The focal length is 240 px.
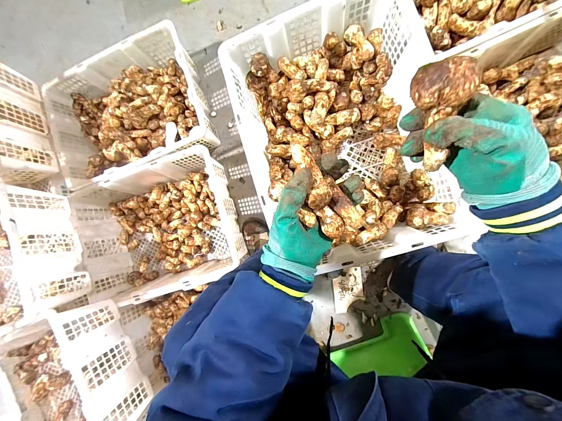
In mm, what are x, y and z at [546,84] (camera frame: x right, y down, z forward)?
(668, -316, 594)

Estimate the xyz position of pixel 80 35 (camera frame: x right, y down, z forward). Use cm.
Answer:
(-73.0, -63.9, 86.2)

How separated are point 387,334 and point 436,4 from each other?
88.9 centimetres

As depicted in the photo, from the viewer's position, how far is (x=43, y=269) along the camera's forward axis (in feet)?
1.997

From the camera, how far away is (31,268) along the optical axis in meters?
0.573

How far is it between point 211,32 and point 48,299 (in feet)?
3.039

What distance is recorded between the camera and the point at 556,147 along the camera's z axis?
0.572 metres

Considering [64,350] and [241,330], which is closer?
[241,330]

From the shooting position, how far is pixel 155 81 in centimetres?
73.4

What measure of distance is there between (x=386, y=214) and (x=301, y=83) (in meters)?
0.322

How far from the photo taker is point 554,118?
607mm

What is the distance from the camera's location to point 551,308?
0.208 meters

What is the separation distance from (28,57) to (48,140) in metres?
0.536

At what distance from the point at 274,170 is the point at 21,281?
65.0cm

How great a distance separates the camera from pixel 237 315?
25.4cm

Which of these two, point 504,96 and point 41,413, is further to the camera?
point 41,413

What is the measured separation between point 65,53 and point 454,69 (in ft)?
4.095

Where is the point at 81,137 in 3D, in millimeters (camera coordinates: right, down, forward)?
(-654, -241, 778)

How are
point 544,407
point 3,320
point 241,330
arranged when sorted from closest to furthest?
point 544,407 < point 241,330 < point 3,320

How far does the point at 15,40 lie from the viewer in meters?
0.866

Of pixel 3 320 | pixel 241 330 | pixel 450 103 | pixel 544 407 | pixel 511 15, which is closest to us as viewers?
pixel 544 407

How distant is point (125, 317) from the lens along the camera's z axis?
762 mm

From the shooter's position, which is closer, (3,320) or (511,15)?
(511,15)
